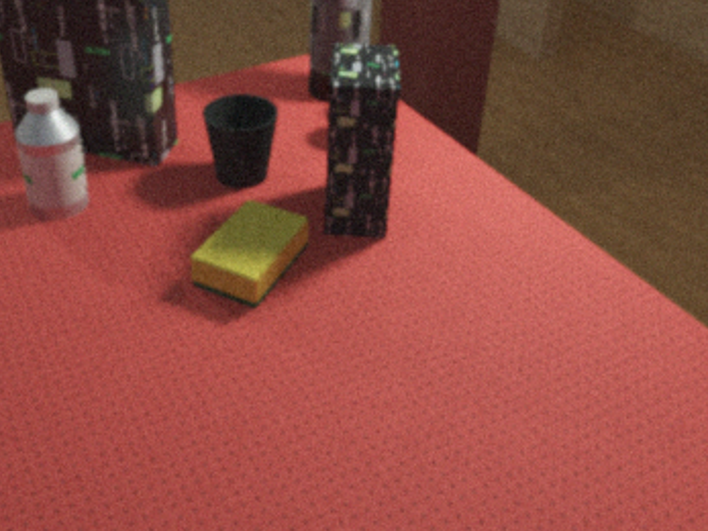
Depth to the box at (362, 139), please. I need it in centimeters. Just the number. Answer: 78.2
Who's closer to the camera, the sponge at (249, 254) or point (690, 211)? Answer: sponge at (249, 254)
Is the cup at (241, 146) more distant from the camera than 60 centimeters? True or false? Answer: true
For this image, determine the depth of point (119, 72). I need it in centimeters. Just the number. Answer: 86.7
What's the distance to point (31, 111) from the camera position, in centimeters? Just the number. Answer: 78.3
Camera distance of point (258, 227), in centimeters? Just the number. Answer: 79.9
